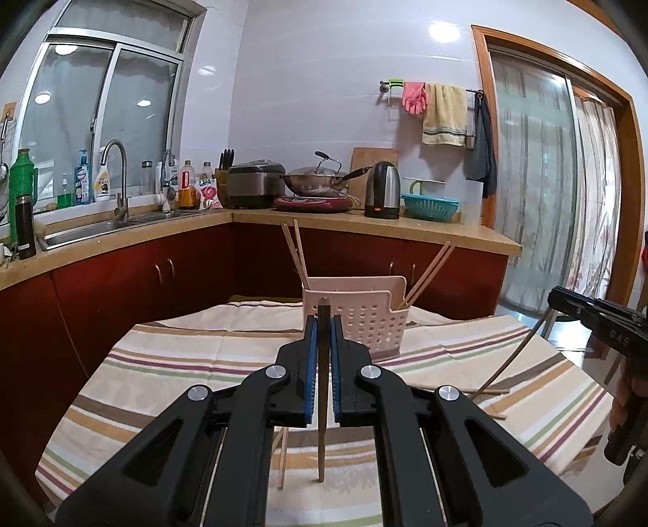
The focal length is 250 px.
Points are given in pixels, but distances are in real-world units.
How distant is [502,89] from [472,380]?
5.784 ft

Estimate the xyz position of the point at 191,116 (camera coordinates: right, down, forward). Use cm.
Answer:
(-85.2, -92.7, 123.0)

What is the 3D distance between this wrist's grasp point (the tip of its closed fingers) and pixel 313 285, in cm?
29.3

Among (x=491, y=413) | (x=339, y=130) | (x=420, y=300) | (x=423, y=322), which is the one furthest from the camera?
(x=339, y=130)

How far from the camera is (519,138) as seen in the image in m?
1.10

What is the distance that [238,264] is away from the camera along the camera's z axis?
3.562ft

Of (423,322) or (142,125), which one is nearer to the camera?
(423,322)

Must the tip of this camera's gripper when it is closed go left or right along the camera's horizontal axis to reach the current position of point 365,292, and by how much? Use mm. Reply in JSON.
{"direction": "right", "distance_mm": 62}

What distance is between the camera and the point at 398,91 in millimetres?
1089

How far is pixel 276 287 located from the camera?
3.400ft

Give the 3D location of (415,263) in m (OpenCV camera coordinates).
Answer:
(0.303, 0.006, 0.795)

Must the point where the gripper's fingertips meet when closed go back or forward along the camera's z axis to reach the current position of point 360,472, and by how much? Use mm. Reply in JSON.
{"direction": "forward", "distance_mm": 84}

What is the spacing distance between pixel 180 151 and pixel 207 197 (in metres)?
0.45

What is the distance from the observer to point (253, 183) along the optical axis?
110.8 cm

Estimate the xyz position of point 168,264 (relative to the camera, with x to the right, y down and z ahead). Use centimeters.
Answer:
(-53.1, 0.7, 72.9)

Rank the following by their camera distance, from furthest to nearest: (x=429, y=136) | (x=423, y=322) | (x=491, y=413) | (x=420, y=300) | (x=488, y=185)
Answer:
(x=429, y=136)
(x=488, y=185)
(x=420, y=300)
(x=423, y=322)
(x=491, y=413)

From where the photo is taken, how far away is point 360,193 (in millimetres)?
1301

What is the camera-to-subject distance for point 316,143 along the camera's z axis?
138.2 centimetres

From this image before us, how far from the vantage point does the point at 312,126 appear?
1.36m

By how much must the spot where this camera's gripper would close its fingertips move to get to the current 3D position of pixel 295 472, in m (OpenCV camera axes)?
(-0.034, 0.209, 0.081)

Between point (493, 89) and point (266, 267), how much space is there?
5.037 ft

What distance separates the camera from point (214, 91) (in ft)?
4.36

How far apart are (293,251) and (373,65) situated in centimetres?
143.0

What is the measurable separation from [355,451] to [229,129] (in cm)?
195.4

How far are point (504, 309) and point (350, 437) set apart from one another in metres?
1.67

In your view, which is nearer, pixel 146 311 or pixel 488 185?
pixel 146 311

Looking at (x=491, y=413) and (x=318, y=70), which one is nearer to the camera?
(x=491, y=413)
